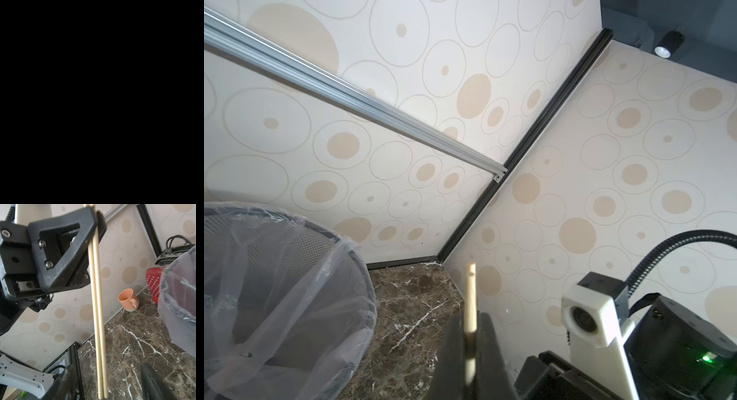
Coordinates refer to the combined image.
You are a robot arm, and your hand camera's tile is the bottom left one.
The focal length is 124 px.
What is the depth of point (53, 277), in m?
0.124
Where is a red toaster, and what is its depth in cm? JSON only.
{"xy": [153, 281], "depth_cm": 51.7}
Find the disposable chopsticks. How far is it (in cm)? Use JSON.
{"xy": [98, 304], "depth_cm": 11.5}
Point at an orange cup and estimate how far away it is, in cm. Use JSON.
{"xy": [127, 299], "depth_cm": 61.8}
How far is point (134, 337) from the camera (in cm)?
56.3
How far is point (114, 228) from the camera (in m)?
0.641
